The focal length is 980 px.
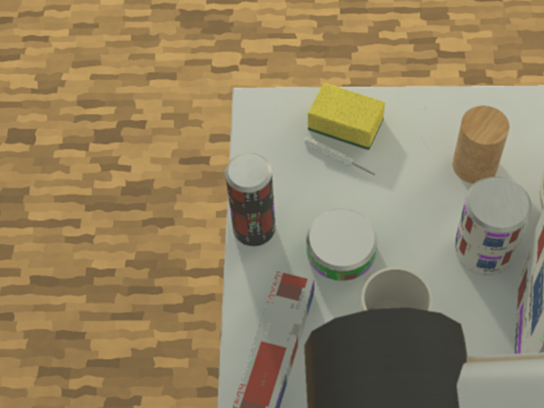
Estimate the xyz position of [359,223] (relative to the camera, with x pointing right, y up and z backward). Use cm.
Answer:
(10.5, -2.3, -116.9)

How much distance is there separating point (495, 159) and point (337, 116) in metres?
0.206

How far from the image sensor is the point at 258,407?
3.454 feet

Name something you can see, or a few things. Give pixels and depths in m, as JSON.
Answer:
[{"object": "can", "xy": [251, 198], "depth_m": 1.097}, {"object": "screwdriver", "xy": [332, 153], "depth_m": 1.252}]

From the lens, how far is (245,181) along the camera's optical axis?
3.568 feet

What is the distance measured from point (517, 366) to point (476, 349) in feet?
1.792

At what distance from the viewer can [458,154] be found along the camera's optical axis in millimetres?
1209

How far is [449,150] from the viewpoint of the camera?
1.260 metres

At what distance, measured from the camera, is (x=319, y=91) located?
1.270 metres

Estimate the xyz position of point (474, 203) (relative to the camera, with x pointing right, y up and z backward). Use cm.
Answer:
(22.6, 0.1, -109.0)

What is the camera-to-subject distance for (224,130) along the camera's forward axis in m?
2.126

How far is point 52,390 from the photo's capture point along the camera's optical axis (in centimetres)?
182.9

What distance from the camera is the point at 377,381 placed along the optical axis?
554 millimetres
